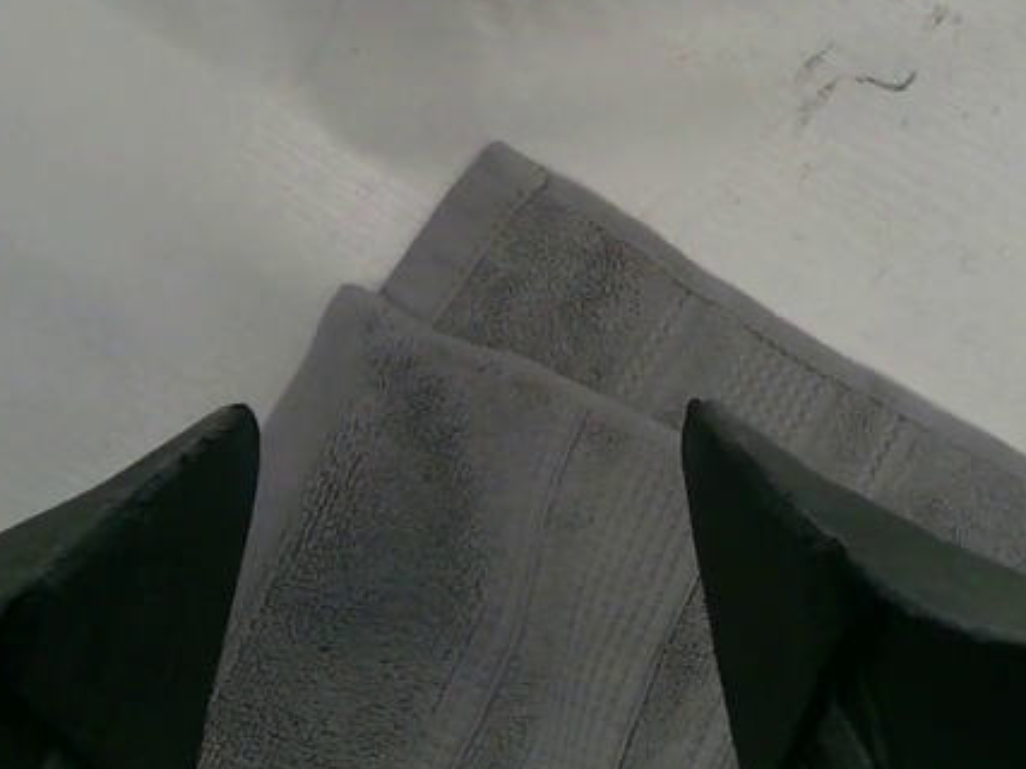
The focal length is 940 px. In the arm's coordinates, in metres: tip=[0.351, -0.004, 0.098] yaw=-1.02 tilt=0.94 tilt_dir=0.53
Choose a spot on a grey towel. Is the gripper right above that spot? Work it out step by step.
Grey towel: at (469, 650)
Spot straight below the gripper: (476, 401)
Offset right in the picture ~ -0.002 m
Offset up in the picture ~ -0.060 m
Picture right, in the arm's axes = (cos(yaw), sin(yaw)) = (cos(-1.02), sin(-1.02)) = (0.523, -0.852)
Picture up, in the arm's axes = (-sin(yaw), cos(yaw)) = (0.852, 0.523)
Move = offset right * picture right + offset up * picture up = -0.002 * (0.523, -0.852) + (-0.060) * (0.852, 0.523) = (-0.052, -0.030) m
New position = tip + move = (0.351, -0.004) + (-0.052, -0.030) = (0.299, -0.034) m
Length of the move = sqrt((-0.052)**2 + (-0.030)**2) = 0.060 m
Lined up (within 0.02 m)? 0.060 >= 0.02, so no
